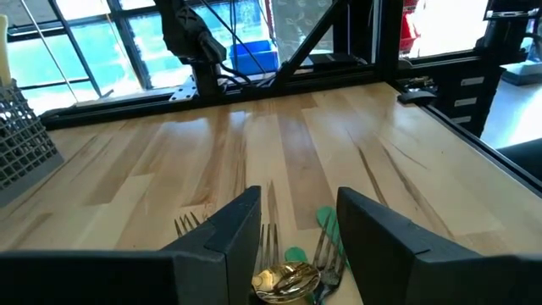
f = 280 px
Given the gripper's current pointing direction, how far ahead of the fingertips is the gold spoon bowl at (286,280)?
2.3 inches.
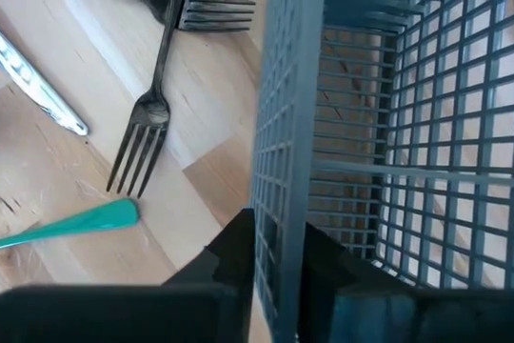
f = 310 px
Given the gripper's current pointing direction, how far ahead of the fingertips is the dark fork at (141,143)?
4.0 inches.
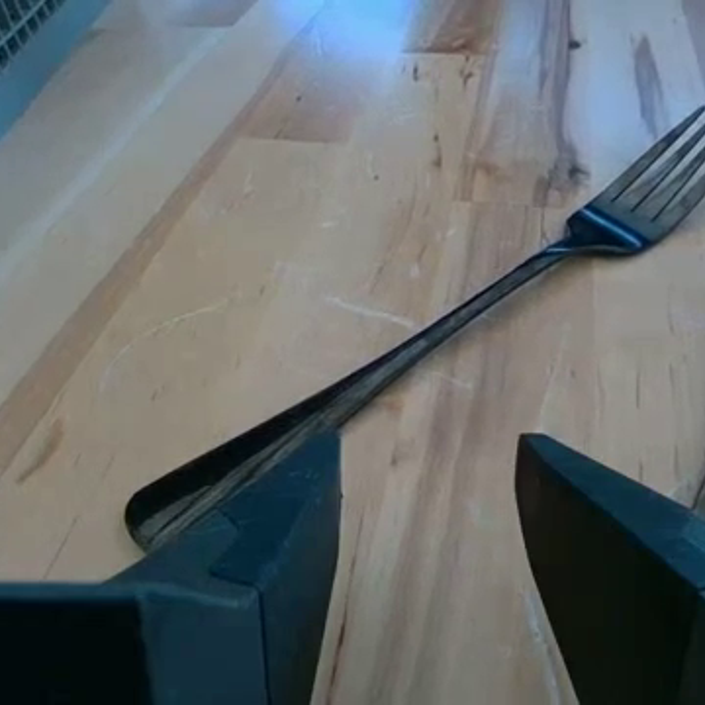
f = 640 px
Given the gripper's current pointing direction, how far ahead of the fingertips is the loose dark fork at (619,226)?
3.6 inches.
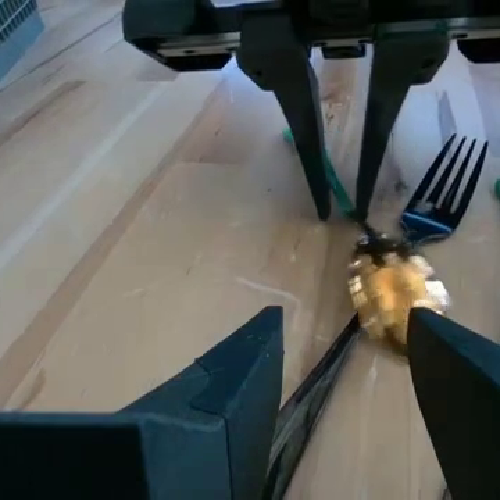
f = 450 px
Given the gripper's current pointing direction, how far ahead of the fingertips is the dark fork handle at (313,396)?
1.0 inches.
